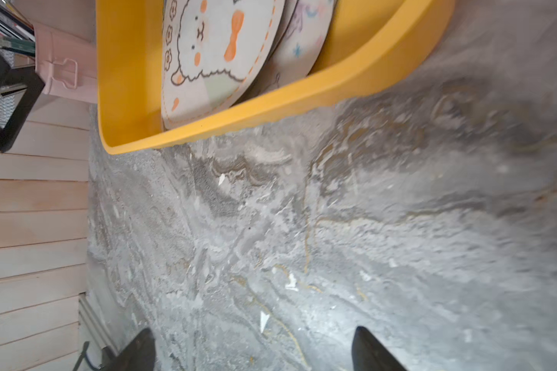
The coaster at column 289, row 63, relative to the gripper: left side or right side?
Pretty sure it's right.

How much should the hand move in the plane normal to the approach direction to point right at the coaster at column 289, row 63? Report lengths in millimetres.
You'd move 22 mm right and 85 mm up.

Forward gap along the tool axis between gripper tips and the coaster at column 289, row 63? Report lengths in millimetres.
146 mm forward.

